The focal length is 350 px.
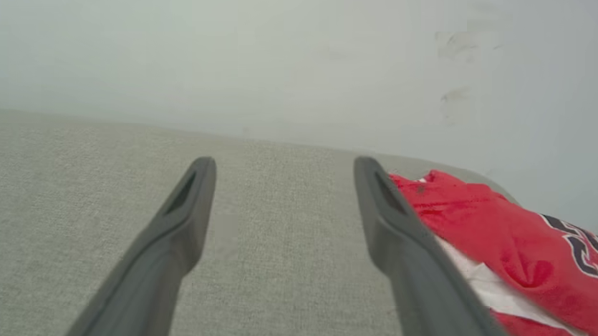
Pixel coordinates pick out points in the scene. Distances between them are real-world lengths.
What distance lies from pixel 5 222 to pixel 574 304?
41.8cm

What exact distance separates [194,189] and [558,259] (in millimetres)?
288

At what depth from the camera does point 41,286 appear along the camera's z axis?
220 mm

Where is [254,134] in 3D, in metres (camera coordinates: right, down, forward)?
(-0.084, -0.063, 0.651)

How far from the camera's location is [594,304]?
0.248 meters

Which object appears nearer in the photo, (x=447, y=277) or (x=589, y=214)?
(x=447, y=277)

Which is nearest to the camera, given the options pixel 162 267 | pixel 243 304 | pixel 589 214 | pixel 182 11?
pixel 162 267

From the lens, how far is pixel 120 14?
531mm

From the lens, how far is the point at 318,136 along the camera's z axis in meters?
0.656

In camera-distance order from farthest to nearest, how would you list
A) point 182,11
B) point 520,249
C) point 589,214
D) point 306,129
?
point 589,214 → point 306,129 → point 182,11 → point 520,249

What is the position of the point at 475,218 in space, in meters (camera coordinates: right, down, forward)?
(0.143, 0.041, 0.295)

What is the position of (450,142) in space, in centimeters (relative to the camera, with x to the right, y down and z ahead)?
(28.2, -4.9, 67.1)

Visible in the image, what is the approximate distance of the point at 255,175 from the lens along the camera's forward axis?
0.371m

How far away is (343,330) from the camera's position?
231mm

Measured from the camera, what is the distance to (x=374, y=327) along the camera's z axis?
23.7 centimetres

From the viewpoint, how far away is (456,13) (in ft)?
1.797

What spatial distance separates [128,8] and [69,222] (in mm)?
403

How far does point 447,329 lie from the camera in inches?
2.50

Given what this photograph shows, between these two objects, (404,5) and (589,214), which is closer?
(404,5)

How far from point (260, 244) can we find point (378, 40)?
421mm

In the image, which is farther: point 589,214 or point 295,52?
point 589,214

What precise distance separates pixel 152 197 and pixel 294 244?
13.5cm

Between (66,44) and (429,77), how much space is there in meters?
0.617
